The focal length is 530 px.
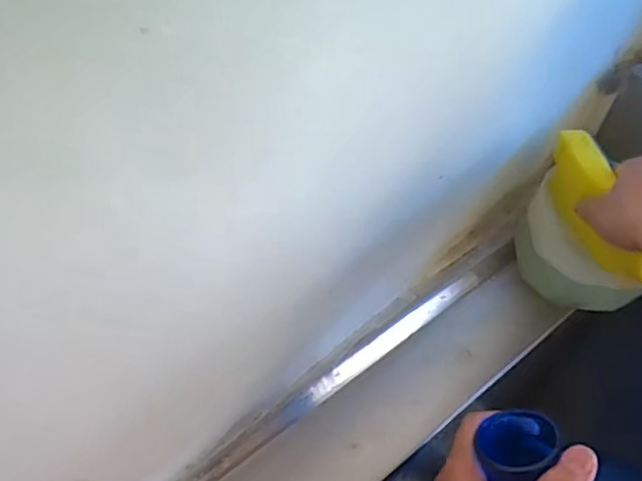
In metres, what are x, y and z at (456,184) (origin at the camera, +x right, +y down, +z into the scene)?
(0.115, -0.047, 0.454)

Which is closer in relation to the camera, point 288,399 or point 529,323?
point 288,399

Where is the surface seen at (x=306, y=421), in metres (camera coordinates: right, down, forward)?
(-0.012, 0.143, 0.421)

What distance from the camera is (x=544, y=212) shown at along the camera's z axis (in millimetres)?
509

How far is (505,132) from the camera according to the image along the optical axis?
47.6 cm

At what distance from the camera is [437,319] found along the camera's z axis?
0.495 metres

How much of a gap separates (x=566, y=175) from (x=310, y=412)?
0.320 metres

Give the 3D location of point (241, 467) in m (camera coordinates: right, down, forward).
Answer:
(-0.059, 0.169, 0.395)

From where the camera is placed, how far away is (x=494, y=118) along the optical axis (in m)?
0.444

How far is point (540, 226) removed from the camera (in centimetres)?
50.7

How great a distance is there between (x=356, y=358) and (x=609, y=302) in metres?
0.259

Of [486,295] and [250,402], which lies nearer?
[250,402]

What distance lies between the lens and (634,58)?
1.969 feet

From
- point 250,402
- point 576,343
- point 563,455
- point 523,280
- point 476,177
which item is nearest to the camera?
point 563,455

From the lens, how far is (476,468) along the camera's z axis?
34.2 cm

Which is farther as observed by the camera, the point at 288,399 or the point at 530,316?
the point at 530,316

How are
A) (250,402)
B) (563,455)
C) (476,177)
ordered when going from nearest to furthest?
(563,455) < (250,402) < (476,177)

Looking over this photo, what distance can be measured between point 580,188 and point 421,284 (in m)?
0.167

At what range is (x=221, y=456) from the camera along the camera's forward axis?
395 mm

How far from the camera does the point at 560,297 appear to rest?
1.737 feet

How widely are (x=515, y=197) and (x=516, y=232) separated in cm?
4.7

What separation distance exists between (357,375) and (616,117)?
400 millimetres

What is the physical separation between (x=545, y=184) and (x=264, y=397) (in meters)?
0.331
